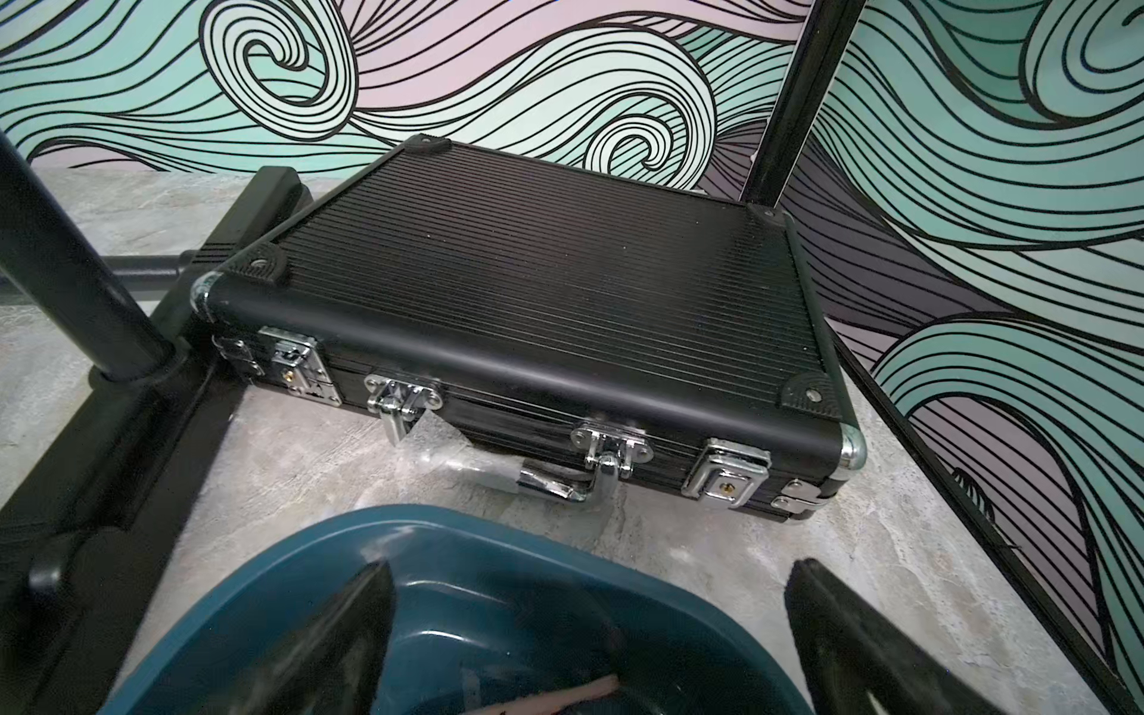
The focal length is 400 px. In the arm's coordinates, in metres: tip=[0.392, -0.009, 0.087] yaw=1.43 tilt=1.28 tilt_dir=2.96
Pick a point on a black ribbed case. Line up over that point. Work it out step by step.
Black ribbed case: at (532, 298)
Spot straight below the gripper: (558, 656)
Gap right in the picture ≈ -0.024 m
Gap up in the picture ≈ 0.130 m
Picture right, in the arm's axes = (cos(yaw), sin(yaw)) = (cos(1.43), sin(1.43)) = (0.140, 0.990)
Picture up, in the arm's axes = (-sin(yaw), cos(yaw)) = (-0.990, 0.140)
Move = gap right × picture right + gap up × picture up = -0.024 × (0.140, 0.990) + 0.130 × (-0.990, 0.140) = (-0.132, -0.006) m
Target = tip + move = (0.392, -0.009) + (-0.132, -0.006) = (0.260, -0.015) m
Length of the move = √((-0.132)² + (-0.006)²) = 0.132 m
Already lined up (within 0.02 m)? 0.132 ≥ 0.02, so no
